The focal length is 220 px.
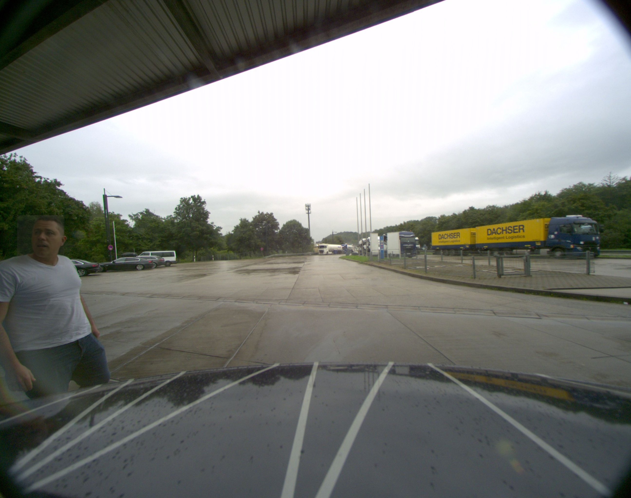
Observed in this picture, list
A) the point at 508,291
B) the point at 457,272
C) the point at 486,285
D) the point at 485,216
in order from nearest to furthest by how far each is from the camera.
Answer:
the point at 508,291, the point at 486,285, the point at 457,272, the point at 485,216

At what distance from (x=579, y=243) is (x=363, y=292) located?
23784 millimetres

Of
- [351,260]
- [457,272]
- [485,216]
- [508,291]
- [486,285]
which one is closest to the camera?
[508,291]

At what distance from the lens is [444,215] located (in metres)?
58.5

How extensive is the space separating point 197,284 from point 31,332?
11.2 meters

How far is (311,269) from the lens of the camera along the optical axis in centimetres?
1842

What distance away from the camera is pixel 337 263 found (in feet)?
80.2

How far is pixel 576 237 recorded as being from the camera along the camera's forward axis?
63.4 ft

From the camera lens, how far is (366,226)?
31.5 m

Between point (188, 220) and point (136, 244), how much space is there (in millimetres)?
8797

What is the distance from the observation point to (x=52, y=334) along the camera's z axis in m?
1.47

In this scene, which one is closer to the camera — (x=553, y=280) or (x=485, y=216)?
(x=553, y=280)

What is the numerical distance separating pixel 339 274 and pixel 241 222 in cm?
4970

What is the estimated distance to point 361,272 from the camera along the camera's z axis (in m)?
15.0

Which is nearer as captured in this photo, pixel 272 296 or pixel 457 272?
pixel 272 296

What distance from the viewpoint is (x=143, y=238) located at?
39.0 meters

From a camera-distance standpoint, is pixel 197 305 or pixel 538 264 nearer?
pixel 197 305

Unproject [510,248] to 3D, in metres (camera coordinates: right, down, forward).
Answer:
(22.58, -0.39, 25.85)

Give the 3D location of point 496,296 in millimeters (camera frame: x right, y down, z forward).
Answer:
(5807, 1447, 7137)

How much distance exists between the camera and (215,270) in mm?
20791

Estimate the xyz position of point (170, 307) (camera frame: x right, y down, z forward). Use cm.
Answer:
(-460, 175, 697)

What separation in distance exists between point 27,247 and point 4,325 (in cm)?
46

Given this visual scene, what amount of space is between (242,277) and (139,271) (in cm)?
1537
